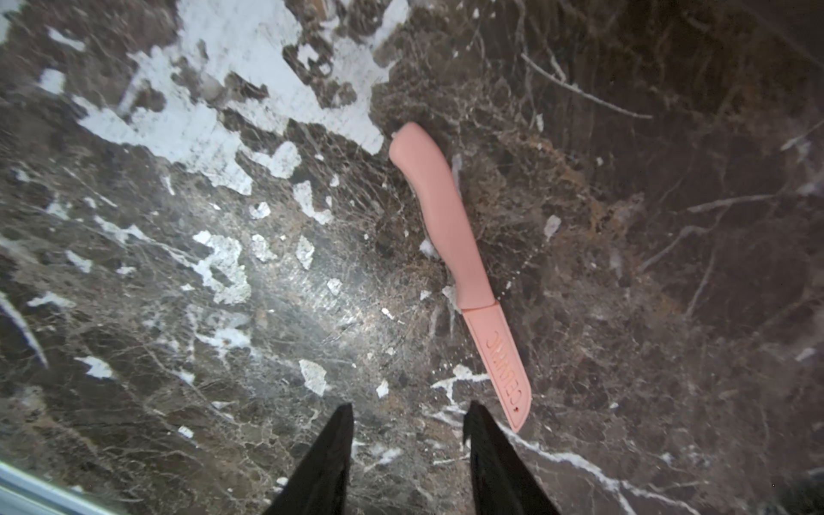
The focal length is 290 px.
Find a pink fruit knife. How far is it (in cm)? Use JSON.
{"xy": [416, 156], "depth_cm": 12.2}
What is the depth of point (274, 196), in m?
0.130
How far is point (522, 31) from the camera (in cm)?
11.7
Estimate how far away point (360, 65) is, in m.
0.117
